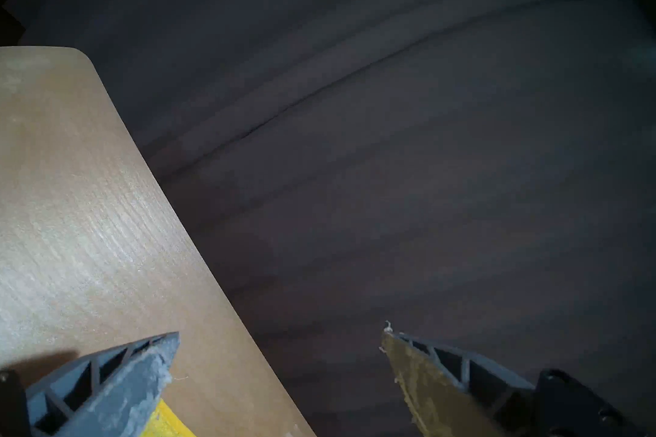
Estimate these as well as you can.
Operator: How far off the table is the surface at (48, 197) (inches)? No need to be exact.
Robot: 0 inches.
